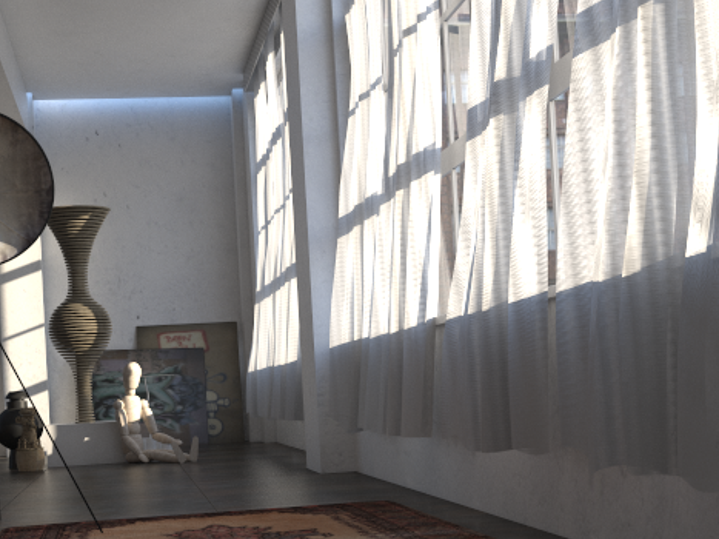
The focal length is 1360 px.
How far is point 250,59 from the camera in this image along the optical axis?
45.7ft

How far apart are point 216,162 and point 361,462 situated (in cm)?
773

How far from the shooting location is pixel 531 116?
4485 millimetres

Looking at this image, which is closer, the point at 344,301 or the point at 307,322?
the point at 344,301

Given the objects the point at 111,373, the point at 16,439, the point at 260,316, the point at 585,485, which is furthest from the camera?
the point at 111,373

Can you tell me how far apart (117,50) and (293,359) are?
14.4 feet

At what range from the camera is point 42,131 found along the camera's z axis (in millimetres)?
15560

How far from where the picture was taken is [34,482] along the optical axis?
380 inches

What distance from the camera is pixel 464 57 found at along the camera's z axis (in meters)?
6.25

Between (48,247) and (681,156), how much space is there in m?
12.8

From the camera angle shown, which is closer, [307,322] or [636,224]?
[636,224]

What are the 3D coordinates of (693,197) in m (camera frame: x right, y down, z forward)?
(0.77, -0.16, 3.18)

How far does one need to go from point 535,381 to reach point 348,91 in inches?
198

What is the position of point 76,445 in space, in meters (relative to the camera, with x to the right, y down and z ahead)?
(-2.50, 1.56, 11.93)

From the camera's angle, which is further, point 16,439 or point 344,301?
point 16,439

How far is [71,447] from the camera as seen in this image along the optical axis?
11.9 metres

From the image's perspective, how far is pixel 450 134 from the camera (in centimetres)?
651

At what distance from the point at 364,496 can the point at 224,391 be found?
8.77 m

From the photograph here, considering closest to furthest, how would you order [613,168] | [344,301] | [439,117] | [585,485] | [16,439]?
[613,168] → [585,485] → [439,117] → [344,301] → [16,439]

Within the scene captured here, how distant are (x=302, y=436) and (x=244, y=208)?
12.4ft

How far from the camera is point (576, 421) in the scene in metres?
3.83

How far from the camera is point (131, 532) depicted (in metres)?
5.63

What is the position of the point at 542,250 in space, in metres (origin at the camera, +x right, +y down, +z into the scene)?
(0.58, -0.06, 4.35)
